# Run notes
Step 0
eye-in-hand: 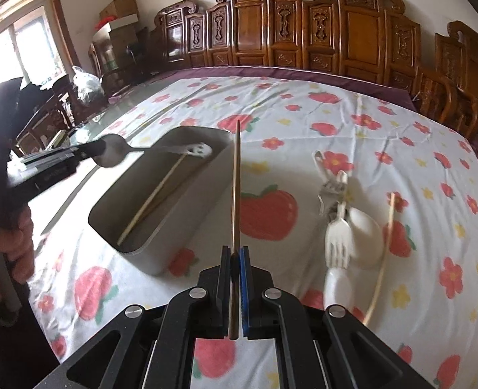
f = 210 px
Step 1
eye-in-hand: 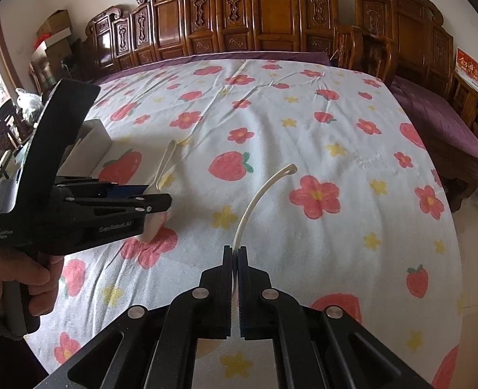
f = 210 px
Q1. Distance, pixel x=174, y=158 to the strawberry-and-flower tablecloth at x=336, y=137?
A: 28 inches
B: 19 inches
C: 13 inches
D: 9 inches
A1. D: 9 inches

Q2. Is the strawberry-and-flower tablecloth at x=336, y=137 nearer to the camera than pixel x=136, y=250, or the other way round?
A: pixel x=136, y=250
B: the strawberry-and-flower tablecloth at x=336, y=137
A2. A: pixel x=136, y=250

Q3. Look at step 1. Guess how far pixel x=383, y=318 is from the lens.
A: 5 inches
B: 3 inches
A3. A: 5 inches

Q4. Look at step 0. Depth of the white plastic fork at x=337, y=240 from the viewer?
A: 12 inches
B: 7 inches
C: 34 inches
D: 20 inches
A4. B: 7 inches

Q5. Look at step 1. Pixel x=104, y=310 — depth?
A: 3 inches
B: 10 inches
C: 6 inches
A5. C: 6 inches

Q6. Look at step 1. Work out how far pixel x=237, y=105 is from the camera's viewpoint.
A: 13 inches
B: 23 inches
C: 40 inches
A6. A: 13 inches

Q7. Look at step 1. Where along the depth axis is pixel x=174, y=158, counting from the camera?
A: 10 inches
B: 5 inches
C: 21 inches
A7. A: 10 inches

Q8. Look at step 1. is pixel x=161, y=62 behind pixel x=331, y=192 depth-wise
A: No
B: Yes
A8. B: Yes

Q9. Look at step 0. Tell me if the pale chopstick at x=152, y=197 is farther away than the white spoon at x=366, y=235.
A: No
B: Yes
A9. B: Yes

